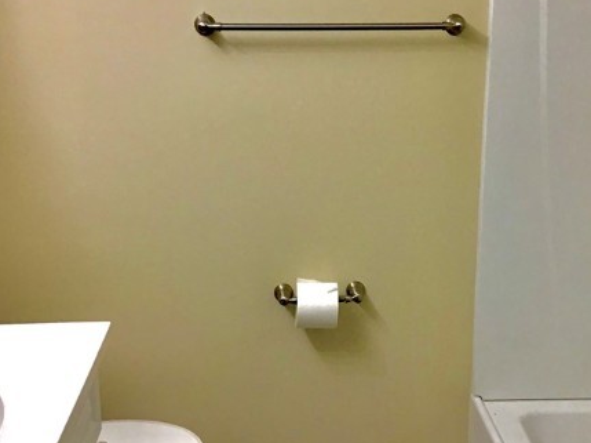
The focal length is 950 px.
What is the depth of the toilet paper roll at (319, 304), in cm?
242.9
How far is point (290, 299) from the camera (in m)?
2.42
